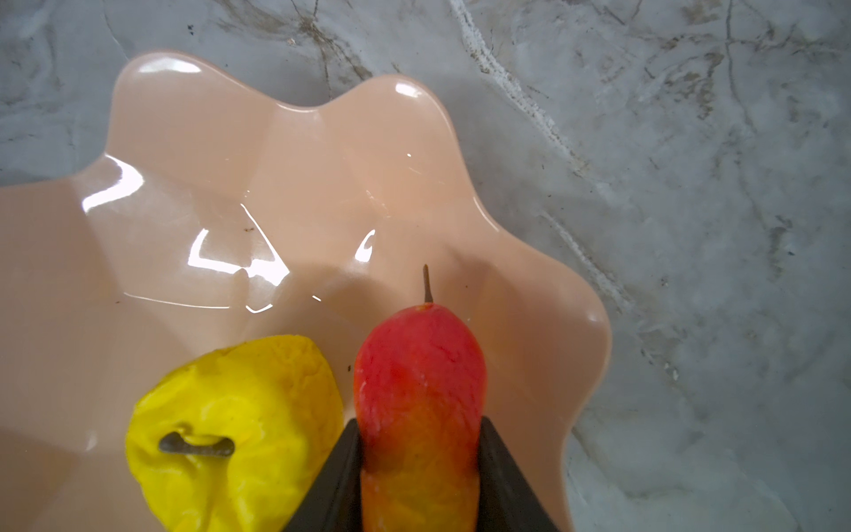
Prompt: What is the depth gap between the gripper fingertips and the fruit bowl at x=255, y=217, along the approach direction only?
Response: approximately 8.0 centimetres

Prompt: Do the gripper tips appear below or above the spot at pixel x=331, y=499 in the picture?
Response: above

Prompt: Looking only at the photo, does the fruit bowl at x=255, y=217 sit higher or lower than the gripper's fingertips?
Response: higher

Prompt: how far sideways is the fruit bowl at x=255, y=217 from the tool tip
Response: left: 7.9 centimetres

